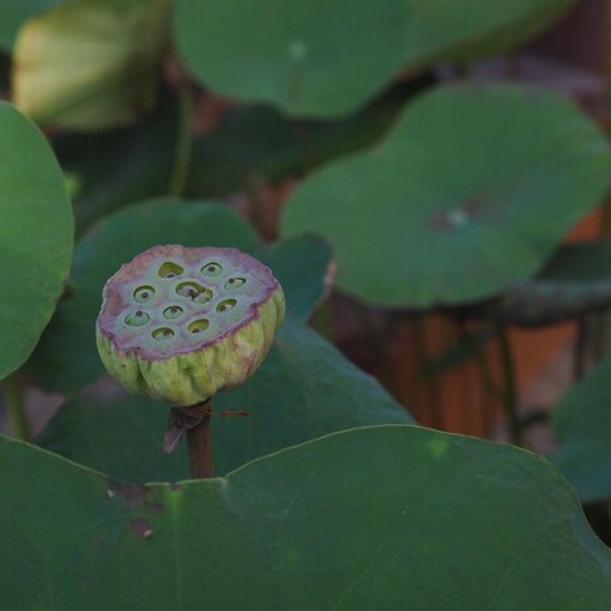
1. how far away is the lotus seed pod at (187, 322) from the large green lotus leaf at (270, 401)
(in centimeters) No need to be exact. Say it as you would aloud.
Twenty centimetres.
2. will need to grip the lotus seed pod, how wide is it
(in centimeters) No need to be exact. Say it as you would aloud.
Eight centimetres.
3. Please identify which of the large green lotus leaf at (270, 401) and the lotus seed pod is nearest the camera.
The lotus seed pod.
